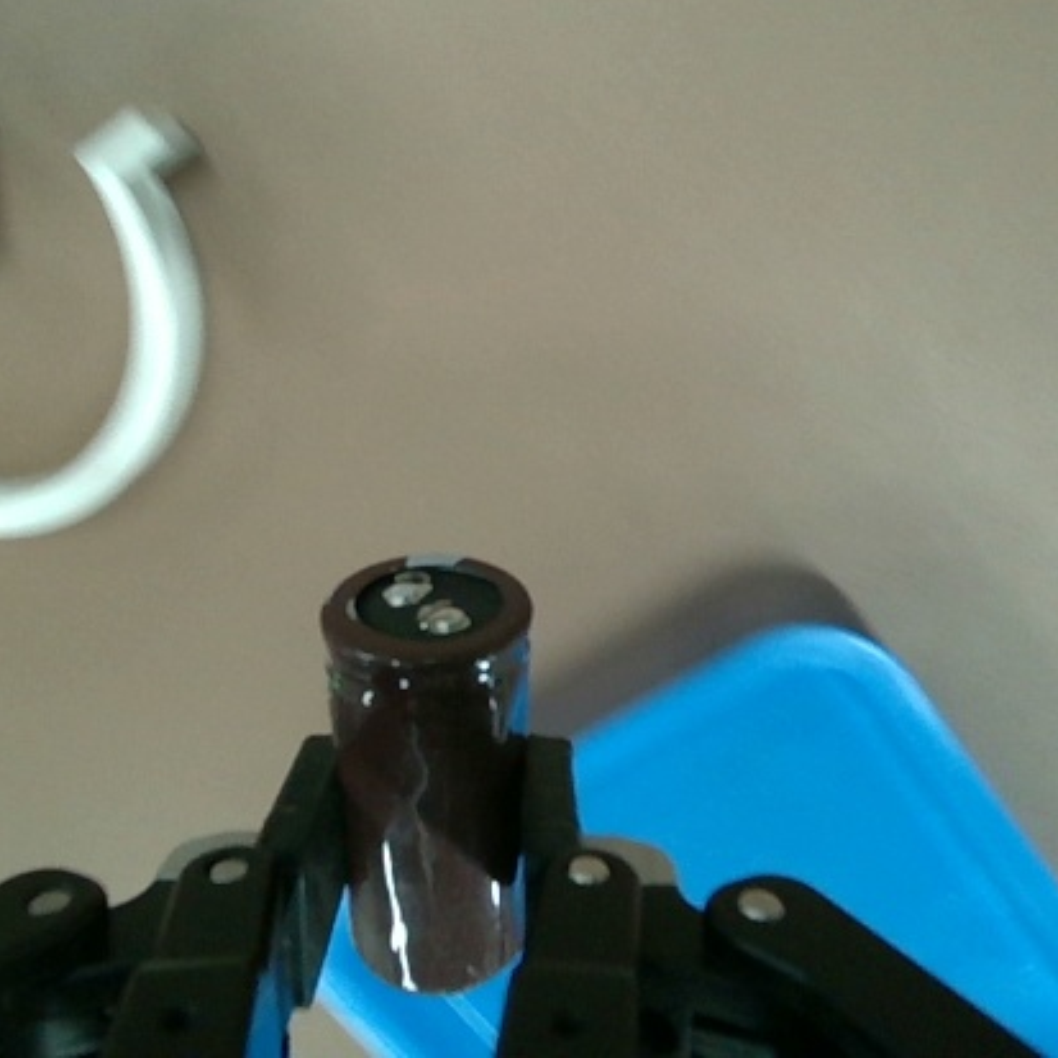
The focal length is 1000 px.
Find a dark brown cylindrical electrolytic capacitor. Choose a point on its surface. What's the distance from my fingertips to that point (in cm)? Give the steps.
Where the fingertips would meet: at (432, 829), depth ≈ 16.4 cm
Dark brown cylindrical electrolytic capacitor: at (429, 767), depth ≈ 13.3 cm
Forward = object depth − fingertip depth = 13.3 − 16.4 = -3.1 cm
Right of the fingertips ≈ 0.1 cm
Down from the fingertips ≈ -2.0 cm
Total distance = √(forward² + right² + down²) = √((-3.1)² + 0.1² + (-2.0)²) = 3.7 cm
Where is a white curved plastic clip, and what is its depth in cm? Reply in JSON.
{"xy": [67, 495], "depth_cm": 34.3}
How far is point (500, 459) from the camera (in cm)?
34.8
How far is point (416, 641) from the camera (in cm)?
13.2
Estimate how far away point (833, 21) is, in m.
0.292
